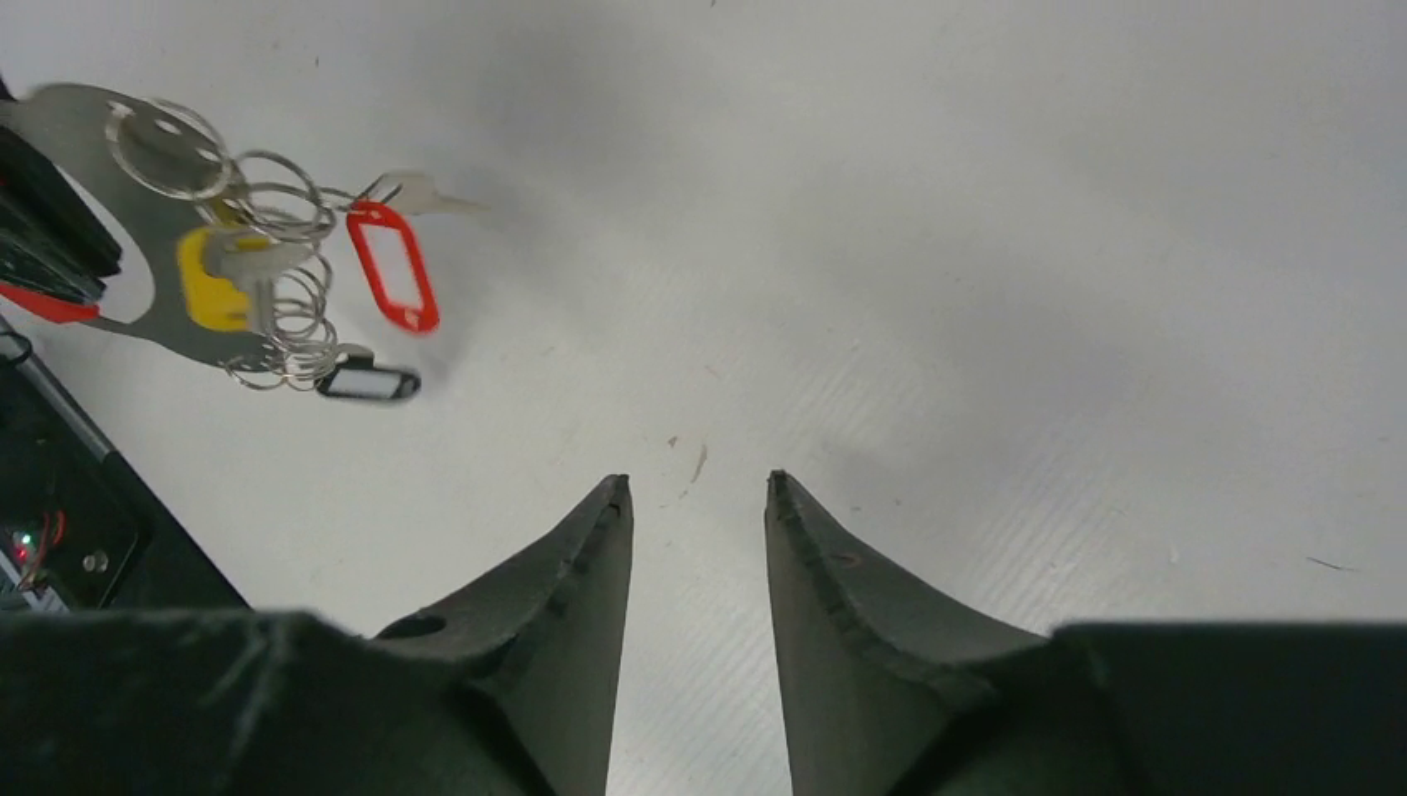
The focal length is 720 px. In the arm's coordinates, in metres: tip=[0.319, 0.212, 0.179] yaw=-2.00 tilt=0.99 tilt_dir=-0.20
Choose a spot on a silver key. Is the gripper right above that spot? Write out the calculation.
Silver key: pixel (402, 189)
Going straight down, the gripper lands at: (829, 470)
Gap right in the picture ~ -0.227 m
Gap up in the picture ~ 0.149 m
Picture right, in the arm's axes = (cos(yaw), sin(yaw)) = (cos(-2.00), sin(-2.00)) = (-0.416, -0.909)
Picture up, in the arm's axes = (-sin(yaw), cos(yaw)) = (0.909, -0.416)
Move = gap right * picture right + gap up * picture up = -0.227 * (-0.416, -0.909) + 0.149 * (0.909, -0.416) = (0.230, 0.144) m
Target = tip + move = (0.319, 0.212) + (0.230, 0.144) = (0.549, 0.356) m
Length of the move = sqrt(0.230**2 + 0.144**2) = 0.271 m
Lined up (within 0.02 m)? 0.271 >= 0.02, so no
